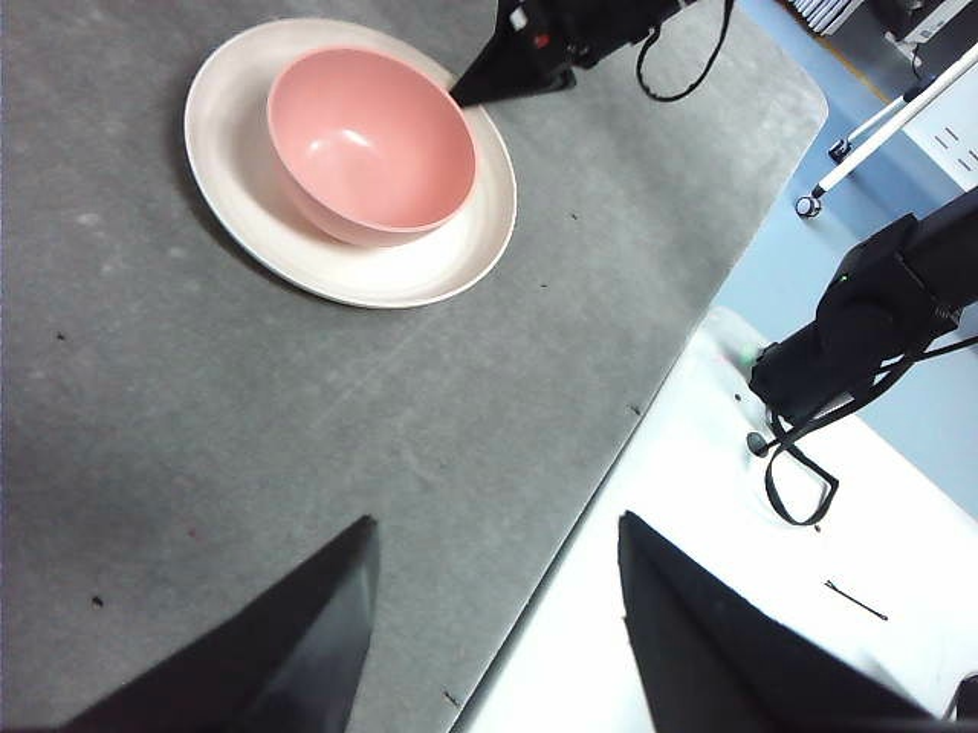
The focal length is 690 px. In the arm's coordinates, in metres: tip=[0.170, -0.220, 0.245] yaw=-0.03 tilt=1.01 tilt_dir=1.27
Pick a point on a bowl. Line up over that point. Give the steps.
Bowl: pixel (372, 141)
Spot straight below the gripper: (293, 716)
Gap right in the picture: about -0.009 m (as if seen from straight overhead; perspective puts the point's pixel right of the landing spot)
Gap up in the picture: about 0.335 m
Picture right, in the arm's axes = (cos(yaw), sin(yaw)) = (cos(-0.03), sin(-0.03)) = (1.000, -0.030)
Picture up, in the arm's axes = (-sin(yaw), cos(yaw)) = (0.030, 1.000)
Move = gap right * picture right + gap up * picture up = -0.009 * (1.000, -0.030) + 0.335 * (0.030, 1.000) = (0.001, 0.335) m
New position = tip + move = (0.170, -0.220) + (0.001, 0.335) = (0.171, 0.115) m
Distance to move = sqrt(0.001^2 + 0.335^2) = 0.335 m
Lined up before the move (within 0.02 m)? 0.335 >= 0.02, so no
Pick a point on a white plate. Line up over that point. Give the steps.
White plate: pixel (225, 133)
Spot straight below the gripper: (293, 716)
Gap right in the picture: about -0.092 m
Gap up in the picture: about 0.296 m
Picture right, in the arm's axes = (cos(yaw), sin(yaw)) = (cos(-0.03), sin(-0.03)) = (1.000, -0.030)
Picture up, in the arm's axes = (-sin(yaw), cos(yaw)) = (0.030, 1.000)
Move = gap right * picture right + gap up * picture up = -0.092 * (1.000, -0.030) + 0.296 * (0.030, 1.000) = (-0.083, 0.299) m
New position = tip + move = (0.170, -0.220) + (-0.083, 0.299) = (0.087, 0.079) m
Distance to move = sqrt((-0.083)^2 + 0.299^2) = 0.310 m
Lined up before the move (within 0.02 m)? 0.310 >= 0.02, so no
